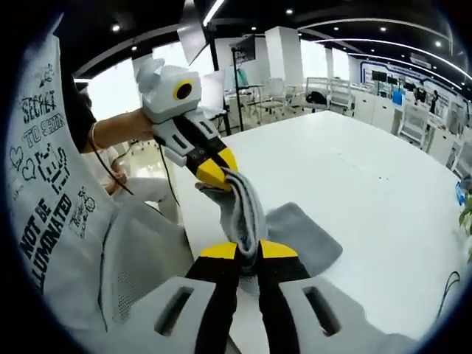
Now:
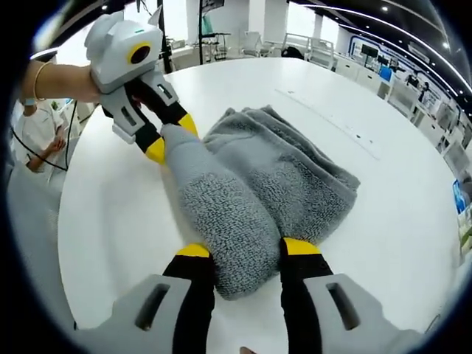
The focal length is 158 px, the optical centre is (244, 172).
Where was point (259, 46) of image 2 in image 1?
[284, 92]
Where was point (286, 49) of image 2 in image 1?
[310, 94]
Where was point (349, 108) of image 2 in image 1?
[373, 158]
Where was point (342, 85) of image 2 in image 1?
[366, 136]
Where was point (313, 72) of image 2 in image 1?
[344, 128]
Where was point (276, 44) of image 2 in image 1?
[298, 88]
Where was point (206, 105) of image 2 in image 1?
[296, 168]
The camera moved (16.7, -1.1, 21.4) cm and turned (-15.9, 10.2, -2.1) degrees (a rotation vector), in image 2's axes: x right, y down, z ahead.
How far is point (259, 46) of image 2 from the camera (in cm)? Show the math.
Match in image 1: (284, 92)
Lens distortion: too large to triangulate
Estimated depth ≈ 241.8 cm
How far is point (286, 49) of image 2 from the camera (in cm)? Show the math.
Match in image 1: (310, 94)
Lens distortion: too large to triangulate
Estimated depth ≈ 186.6 cm
